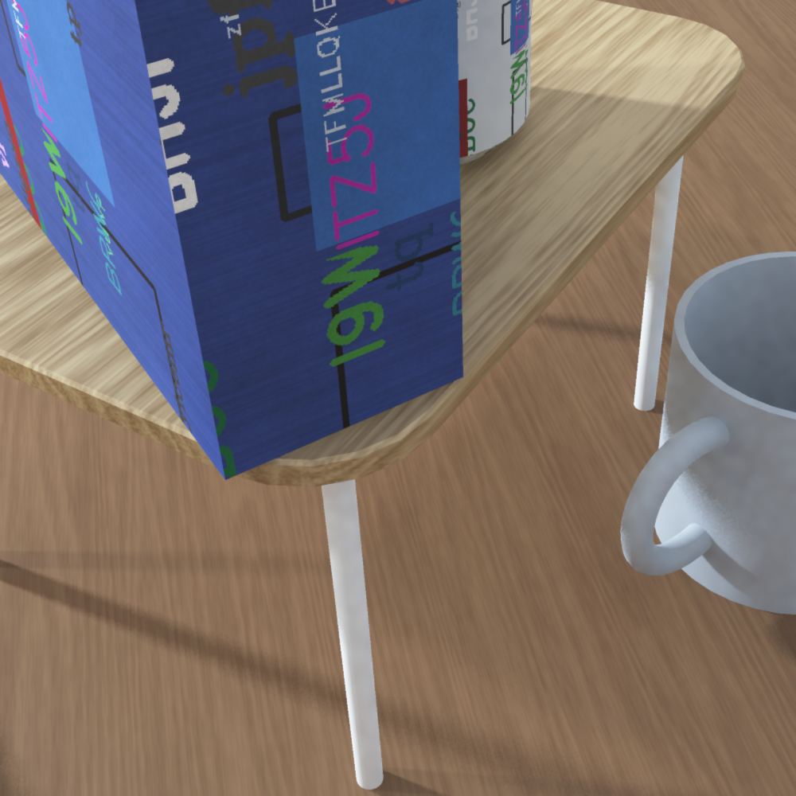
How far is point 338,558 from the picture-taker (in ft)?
1.008

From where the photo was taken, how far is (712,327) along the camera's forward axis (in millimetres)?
434

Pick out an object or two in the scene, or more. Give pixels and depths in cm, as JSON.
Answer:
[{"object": "mug", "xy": [736, 438], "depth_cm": 37.9}]

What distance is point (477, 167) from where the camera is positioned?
0.352 meters

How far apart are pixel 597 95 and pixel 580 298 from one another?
0.179 m

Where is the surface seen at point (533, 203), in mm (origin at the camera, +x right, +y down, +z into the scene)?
(36, -52, 337)

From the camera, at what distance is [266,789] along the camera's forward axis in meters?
0.375

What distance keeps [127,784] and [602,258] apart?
320 mm

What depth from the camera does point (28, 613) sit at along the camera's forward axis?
43.1cm

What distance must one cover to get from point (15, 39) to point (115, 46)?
7.7 centimetres

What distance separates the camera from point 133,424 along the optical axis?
11.14 inches

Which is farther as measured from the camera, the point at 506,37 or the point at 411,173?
the point at 506,37

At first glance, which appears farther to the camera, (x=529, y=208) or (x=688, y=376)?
(x=688, y=376)

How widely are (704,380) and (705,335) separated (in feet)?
0.193

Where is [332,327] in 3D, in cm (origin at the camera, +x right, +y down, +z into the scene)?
(-1.3, -1.4, 25.2)

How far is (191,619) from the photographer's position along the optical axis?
16.74 inches

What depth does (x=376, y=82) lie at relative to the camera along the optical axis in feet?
0.739

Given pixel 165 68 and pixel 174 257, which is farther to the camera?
pixel 174 257
